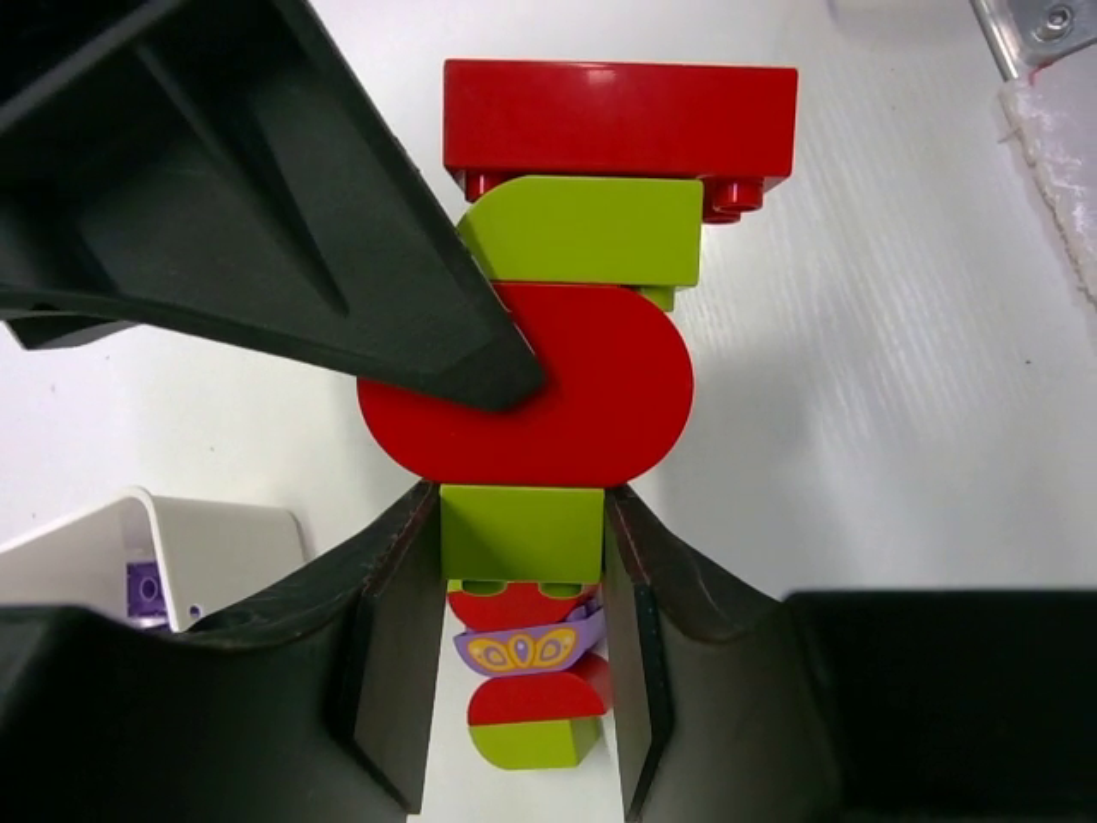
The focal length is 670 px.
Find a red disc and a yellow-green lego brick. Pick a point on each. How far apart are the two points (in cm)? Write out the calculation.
Red disc: at (607, 415), depth ≈ 12.6 cm
Yellow-green lego brick: at (539, 230), depth ≈ 12.1 cm
Difference across the image ≈ 3.6 cm
Depth difference = 12.6 − 12.1 = 0.5 cm
Straight-line distance = √(difference across the image² + depth difference²) = √(3.6² + 0.5²) = 3.6 cm
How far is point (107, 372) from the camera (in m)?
0.429
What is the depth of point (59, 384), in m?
0.444
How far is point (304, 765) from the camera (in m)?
0.065
